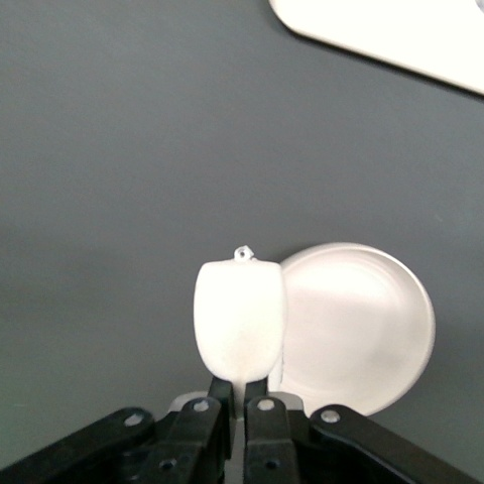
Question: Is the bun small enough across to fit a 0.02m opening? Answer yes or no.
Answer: No.

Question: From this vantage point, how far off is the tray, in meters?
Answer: Approx. 0.361m.

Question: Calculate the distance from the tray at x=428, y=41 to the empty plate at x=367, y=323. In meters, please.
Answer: Approx. 0.283m.

